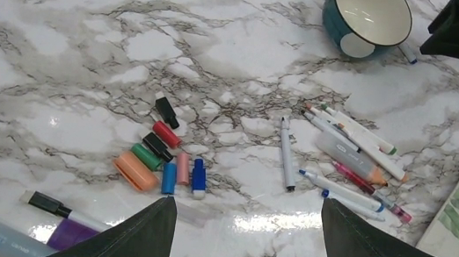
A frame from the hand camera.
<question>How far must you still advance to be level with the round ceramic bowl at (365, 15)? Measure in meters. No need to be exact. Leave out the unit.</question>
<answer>0.39</answer>
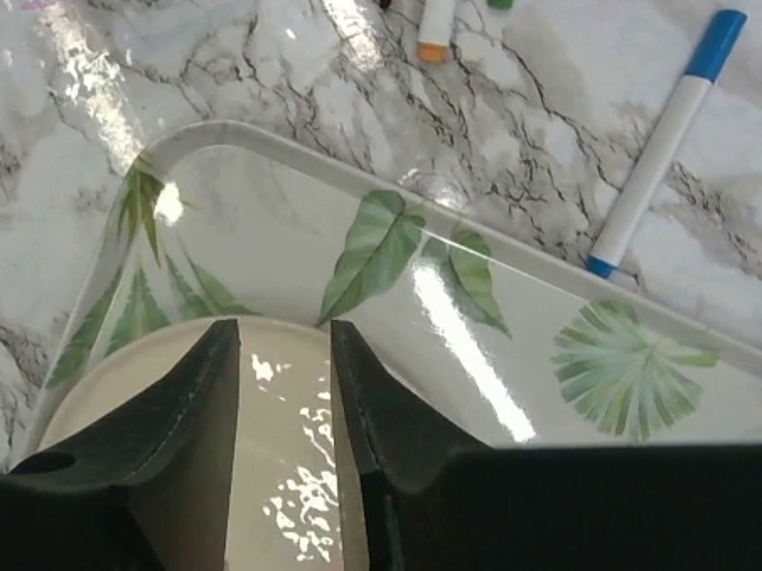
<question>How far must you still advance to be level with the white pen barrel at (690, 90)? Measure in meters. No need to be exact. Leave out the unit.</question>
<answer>0.15</answer>
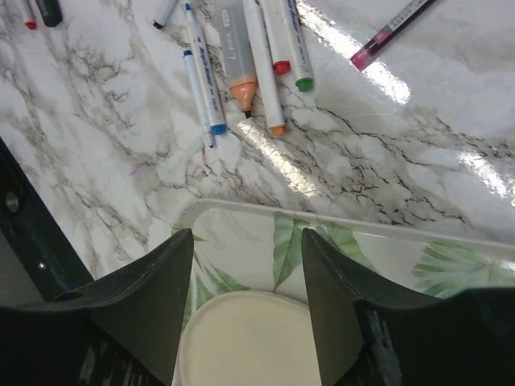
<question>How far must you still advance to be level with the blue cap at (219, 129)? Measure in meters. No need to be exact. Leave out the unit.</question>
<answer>0.13</answer>
